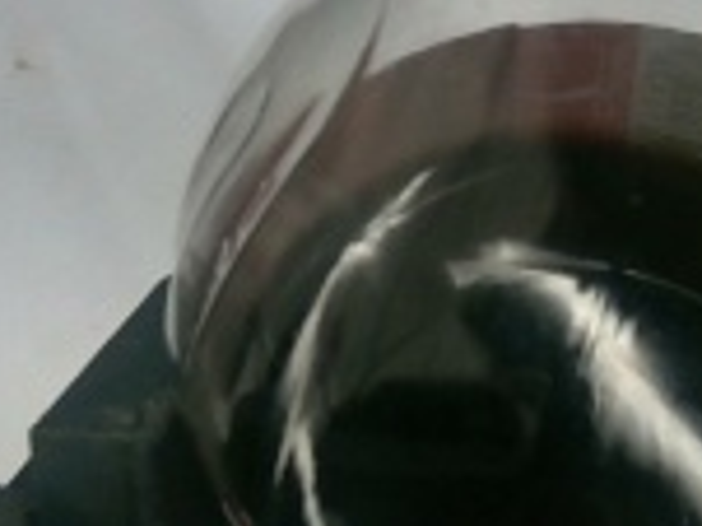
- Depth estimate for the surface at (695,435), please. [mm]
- The surface at (695,435) sits 62 mm from the camera.
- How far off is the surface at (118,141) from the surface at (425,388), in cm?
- distance from the surface at (425,388) to the surface at (118,141) is roughly 24.2 cm
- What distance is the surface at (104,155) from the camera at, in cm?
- The distance between the lens and the surface at (104,155) is 29.1 cm.
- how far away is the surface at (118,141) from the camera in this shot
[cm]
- The camera is separated from the surface at (118,141) by 29.4 cm.
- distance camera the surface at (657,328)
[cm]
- Measured from the camera, the surface at (657,328) is 6.3 cm away.
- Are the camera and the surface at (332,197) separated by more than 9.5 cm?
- no
